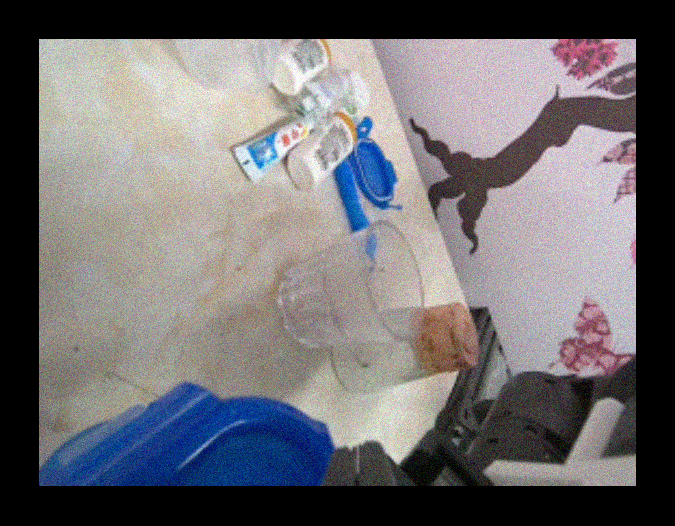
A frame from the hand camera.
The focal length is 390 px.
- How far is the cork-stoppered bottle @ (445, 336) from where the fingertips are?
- roughly 21.3 centimetres
